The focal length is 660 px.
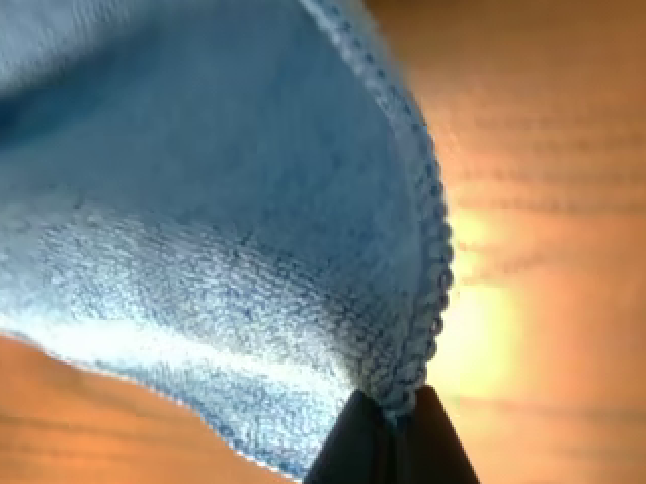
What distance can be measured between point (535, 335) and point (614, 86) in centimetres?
8.5

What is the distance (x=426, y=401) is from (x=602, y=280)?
0.415ft

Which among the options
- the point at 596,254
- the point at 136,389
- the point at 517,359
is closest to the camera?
the point at 596,254

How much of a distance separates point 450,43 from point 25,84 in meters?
0.125

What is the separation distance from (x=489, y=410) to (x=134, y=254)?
0.463 ft

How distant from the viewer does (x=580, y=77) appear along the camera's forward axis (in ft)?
0.544

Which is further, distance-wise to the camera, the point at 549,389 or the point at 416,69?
the point at 549,389

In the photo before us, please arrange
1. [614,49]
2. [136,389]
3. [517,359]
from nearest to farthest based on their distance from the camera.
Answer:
1. [614,49]
2. [517,359]
3. [136,389]

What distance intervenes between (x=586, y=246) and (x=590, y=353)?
0.132 feet

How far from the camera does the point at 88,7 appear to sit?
187mm

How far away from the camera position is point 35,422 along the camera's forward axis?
0.966 feet

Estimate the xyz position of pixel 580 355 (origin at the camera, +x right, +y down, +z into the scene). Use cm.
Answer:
(8.4, 3.7, 20.9)

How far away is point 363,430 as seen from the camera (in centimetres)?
8.3

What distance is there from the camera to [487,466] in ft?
0.798

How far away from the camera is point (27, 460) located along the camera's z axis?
0.309 m

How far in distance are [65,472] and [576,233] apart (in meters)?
0.243

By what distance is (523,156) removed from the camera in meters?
0.181

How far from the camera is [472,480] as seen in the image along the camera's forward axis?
72 millimetres

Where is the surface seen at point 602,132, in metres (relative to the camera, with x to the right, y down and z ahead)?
(0.077, -0.030, 0.172)

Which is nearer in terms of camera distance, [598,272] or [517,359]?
[598,272]

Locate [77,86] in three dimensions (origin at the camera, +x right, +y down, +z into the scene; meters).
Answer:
(-0.069, -0.044, 0.190)

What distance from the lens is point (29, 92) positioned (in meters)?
0.199

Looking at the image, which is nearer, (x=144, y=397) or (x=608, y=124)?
(x=608, y=124)
